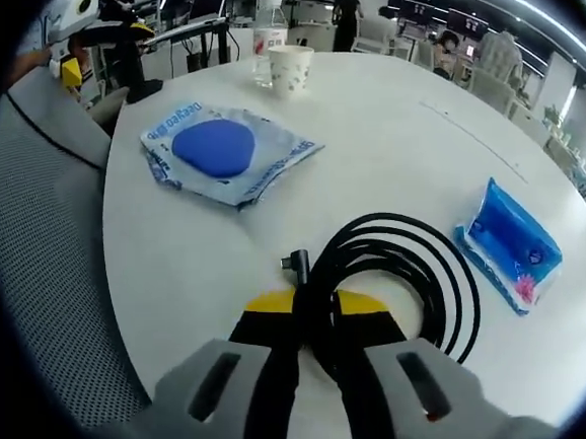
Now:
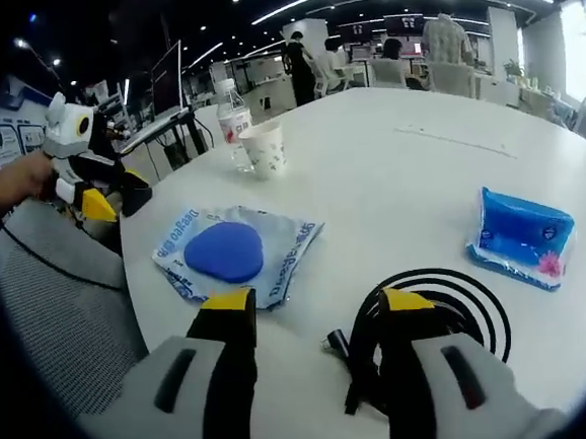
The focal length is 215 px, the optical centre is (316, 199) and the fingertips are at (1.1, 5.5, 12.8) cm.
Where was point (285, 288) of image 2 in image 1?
[263, 189]
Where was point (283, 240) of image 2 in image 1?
[277, 150]
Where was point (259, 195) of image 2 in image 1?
[268, 107]
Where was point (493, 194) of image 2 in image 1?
[498, 189]
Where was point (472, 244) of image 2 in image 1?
[463, 227]
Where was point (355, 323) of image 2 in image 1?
[323, 250]
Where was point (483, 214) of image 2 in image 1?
[482, 202]
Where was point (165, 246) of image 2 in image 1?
[158, 130]
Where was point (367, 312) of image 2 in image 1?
[339, 245]
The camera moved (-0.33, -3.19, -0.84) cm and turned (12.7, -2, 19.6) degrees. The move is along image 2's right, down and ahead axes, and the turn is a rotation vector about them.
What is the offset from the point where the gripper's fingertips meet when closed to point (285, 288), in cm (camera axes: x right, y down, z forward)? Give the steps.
Match in image 1: (263, 189)
Lens distortion: too large to triangulate
Depth by eye ≈ 15.4 cm
Right of the camera ≈ -2.4 cm
Down from the camera ≈ 6.9 cm
From the fingertips = (right, down, depth) - fingertips = (-2.4, 6.9, 15.4) - (1.1, 5.5, 12.8) = (-3.5, 1.4, 2.6) cm
Is that point where the fingertips would close? no
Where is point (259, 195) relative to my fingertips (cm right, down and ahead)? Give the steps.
Match in image 1: (268, 107)
Lens distortion: too large to triangulate
Depth by eye ≈ 31.7 cm
Right of the camera ≈ -8.8 cm
Down from the camera ≈ -0.7 cm
From the fingertips = (right, down, depth) - fingertips = (-8.8, -0.7, 31.7) - (1.1, 5.5, 12.8) = (-9.9, -6.2, 18.9) cm
Is that point where the fingertips would close? no
